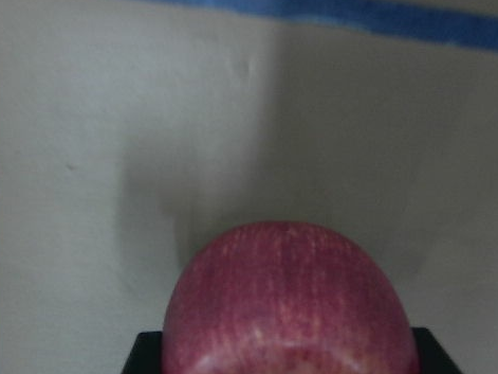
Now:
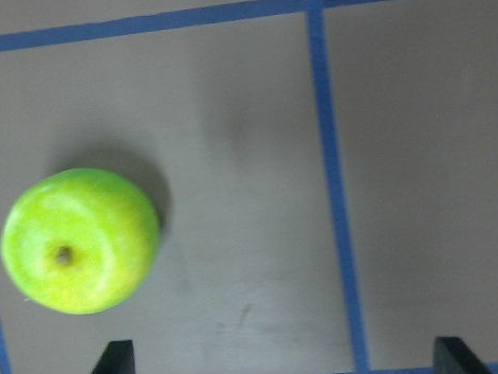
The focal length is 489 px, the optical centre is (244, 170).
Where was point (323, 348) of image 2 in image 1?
out of view
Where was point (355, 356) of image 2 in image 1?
out of view
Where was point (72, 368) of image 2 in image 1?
out of view
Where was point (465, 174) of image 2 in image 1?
out of view
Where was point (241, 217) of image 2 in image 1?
out of view
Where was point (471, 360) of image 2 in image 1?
on the gripper
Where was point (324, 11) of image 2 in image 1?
out of view
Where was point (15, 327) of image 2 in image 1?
out of view
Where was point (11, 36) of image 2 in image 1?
out of view
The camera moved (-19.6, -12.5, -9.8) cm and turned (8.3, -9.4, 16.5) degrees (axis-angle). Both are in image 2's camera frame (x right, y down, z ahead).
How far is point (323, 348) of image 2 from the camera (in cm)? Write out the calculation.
In image 1: out of view, so can't triangulate
Estimated depth ≈ 28.7 cm
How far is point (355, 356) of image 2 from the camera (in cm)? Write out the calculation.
In image 1: out of view, so can't triangulate
Estimated depth ≈ 28.6 cm
